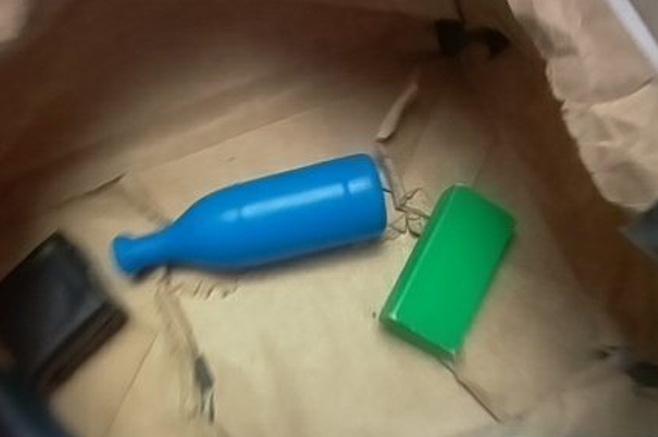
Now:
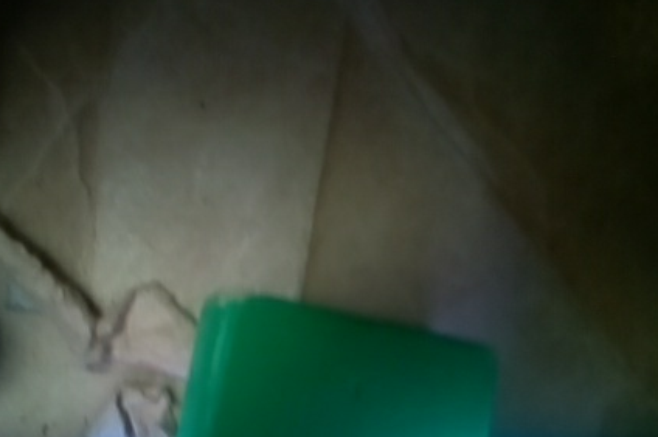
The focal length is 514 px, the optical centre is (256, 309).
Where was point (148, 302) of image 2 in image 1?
[420, 193]
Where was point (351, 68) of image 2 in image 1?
[494, 146]
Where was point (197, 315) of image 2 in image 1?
[434, 200]
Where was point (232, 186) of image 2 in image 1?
[452, 169]
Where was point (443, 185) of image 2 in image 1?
[512, 184]
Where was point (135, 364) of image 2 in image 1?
[413, 209]
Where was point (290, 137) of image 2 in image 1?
[472, 160]
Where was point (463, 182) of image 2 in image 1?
[518, 184]
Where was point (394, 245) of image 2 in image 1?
[494, 196]
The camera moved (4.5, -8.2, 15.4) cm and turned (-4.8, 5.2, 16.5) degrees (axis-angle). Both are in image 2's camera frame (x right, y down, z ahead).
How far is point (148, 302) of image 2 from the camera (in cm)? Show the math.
In image 1: (420, 193)
Lens distortion: small
With the camera's turn undone = (420, 193) rotated by (4.8, -5.2, -16.5) degrees = (328, 115)
Parallax in y = 115 - 302 = -187 px
Pixels from centre = 115 - 309 = -194 px
Depth = (focal length · move down - pixels from centre · move ahead) / parallax = (514 · (-8.2) - (-194) · 15.4) / (-187) = (-4214.8 - (-2987.6)) / (-187) = -1227.2 / (-187) = 6.6 cm
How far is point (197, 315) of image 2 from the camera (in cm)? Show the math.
In image 1: (434, 200)
Lens distortion: small
With the camera's turn undone = (434, 200) rotated by (4.8, -5.2, -16.5) degrees = (344, 118)
Parallax in y = 118 - 315 = -197 px
Pixels from centre = 118 - 309 = -191 px
Depth = (focal length · move down - pixels from centre · move ahead) / parallax = (514 · (-8.2) - (-191) · 15.4) / (-197) = (-4214.8 - (-2941.4)) / (-197) = -1273.4 / (-197) = 6.5 cm
